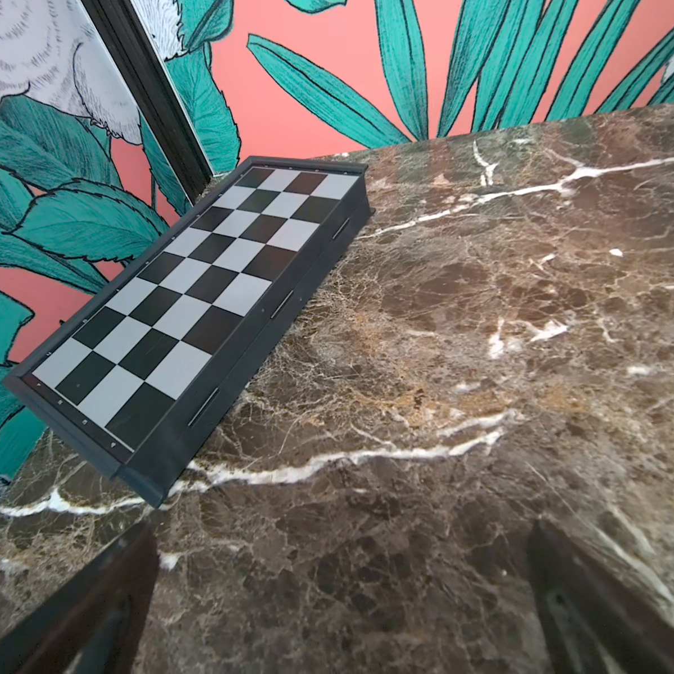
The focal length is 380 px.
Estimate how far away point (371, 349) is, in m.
0.226
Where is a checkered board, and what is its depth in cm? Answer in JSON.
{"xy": [139, 363], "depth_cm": 21.0}
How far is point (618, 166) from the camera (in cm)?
27.7
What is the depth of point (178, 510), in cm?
19.1
